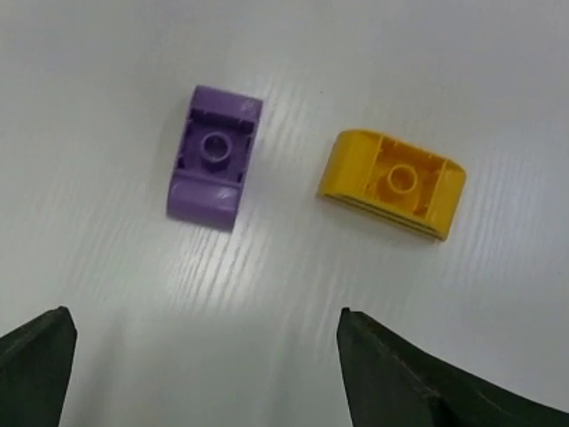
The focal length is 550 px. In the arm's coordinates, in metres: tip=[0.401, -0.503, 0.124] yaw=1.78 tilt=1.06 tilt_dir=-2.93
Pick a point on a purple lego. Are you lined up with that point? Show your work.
Purple lego: at (221, 120)
Spot straight below the gripper: (213, 340)
Gap right in the image ≈ 0.005 m
Gap up in the image ≈ 0.095 m
Image right, in the arm's axes = (cos(yaw), sin(yaw)) = (cos(1.78), sin(1.78)) = (-0.208, 0.978)
Image up, in the arm's axes = (-sin(yaw), cos(yaw)) = (-0.978, -0.208)
Move = gap right × image right + gap up × image up = 0.005 × (-0.208, 0.978) + 0.095 × (-0.978, -0.208) = (-0.094, -0.015) m
Target = tip + move = (0.401, -0.503) + (-0.094, -0.015) = (0.307, -0.518) m
Length of the move = √((-0.094)² + (-0.015)²) = 0.095 m
Lined up (within 0.02 m)? 0.095 ≥ 0.02, so no
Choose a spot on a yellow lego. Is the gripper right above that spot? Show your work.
Yellow lego: at (379, 174)
Spot straight below the gripper: (213, 340)
Gap right in the image ≈ 0.076 m
Gap up in the image ≈ 0.072 m
Image right, in the arm's axes = (cos(yaw), sin(yaw)) = (cos(1.78), sin(1.78)) = (-0.208, 0.978)
Image up, in the arm's axes = (-sin(yaw), cos(yaw)) = (-0.978, -0.208)
Move = gap right × image right + gap up × image up = 0.076 × (-0.208, 0.978) + 0.072 × (-0.978, -0.208) = (-0.086, 0.059) m
Target = tip + move = (0.401, -0.503) + (-0.086, 0.059) = (0.315, -0.444) m
Length of the move = √((-0.086)² + 0.059²) = 0.104 m
Lined up (within 0.02 m)? 0.104 ≥ 0.02, so no
